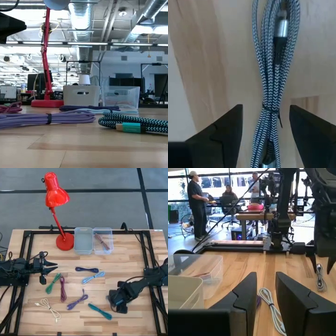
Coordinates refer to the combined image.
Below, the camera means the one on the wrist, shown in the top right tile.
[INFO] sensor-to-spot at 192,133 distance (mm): 153
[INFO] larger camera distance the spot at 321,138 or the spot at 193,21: spot at 193,21
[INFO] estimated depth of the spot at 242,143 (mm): 149
